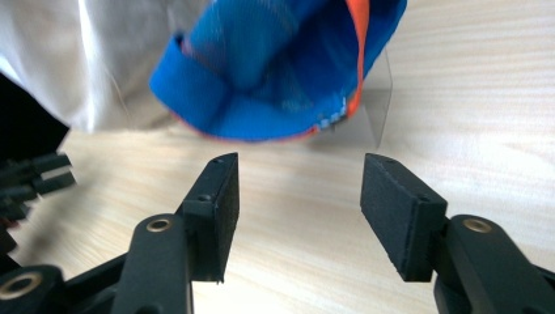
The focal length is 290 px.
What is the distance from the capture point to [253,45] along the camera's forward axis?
155 millimetres

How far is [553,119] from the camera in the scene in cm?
19.8

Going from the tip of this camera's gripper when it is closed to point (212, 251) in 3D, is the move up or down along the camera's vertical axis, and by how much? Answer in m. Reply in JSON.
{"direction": "down", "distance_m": 0.018}

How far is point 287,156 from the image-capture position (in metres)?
0.286

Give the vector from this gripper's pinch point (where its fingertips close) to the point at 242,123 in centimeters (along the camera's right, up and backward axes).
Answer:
(-3.0, 2.7, -6.1)

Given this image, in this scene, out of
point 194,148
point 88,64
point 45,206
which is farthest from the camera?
point 45,206

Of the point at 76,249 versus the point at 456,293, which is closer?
the point at 456,293

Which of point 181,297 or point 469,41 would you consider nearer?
point 181,297

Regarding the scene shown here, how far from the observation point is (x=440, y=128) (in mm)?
230

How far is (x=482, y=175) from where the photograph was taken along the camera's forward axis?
0.203 m

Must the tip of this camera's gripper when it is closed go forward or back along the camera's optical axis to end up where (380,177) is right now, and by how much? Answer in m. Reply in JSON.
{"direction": "back", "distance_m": 0.023}

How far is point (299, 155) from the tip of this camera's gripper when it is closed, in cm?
16.9

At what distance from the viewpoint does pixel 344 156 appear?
10.14 inches

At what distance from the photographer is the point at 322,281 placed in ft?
0.727

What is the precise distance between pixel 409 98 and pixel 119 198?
0.370m

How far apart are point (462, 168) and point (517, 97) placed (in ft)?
0.227

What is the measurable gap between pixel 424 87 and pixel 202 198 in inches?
9.59

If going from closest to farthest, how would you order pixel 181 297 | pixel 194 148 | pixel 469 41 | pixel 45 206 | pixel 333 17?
1. pixel 181 297
2. pixel 333 17
3. pixel 469 41
4. pixel 194 148
5. pixel 45 206

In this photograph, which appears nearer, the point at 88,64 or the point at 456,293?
the point at 456,293

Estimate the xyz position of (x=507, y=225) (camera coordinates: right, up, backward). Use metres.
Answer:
(0.151, -0.045, -0.185)

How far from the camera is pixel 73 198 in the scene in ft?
1.413

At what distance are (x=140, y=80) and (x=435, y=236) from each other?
0.710 ft

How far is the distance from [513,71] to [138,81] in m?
0.292

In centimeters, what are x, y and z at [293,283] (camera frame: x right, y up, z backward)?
(1.4, -10.3, -23.1)

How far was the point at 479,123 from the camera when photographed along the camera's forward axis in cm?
21.8

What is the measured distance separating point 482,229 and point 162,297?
71 millimetres

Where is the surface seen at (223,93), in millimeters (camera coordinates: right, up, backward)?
(-31, 36, -164)
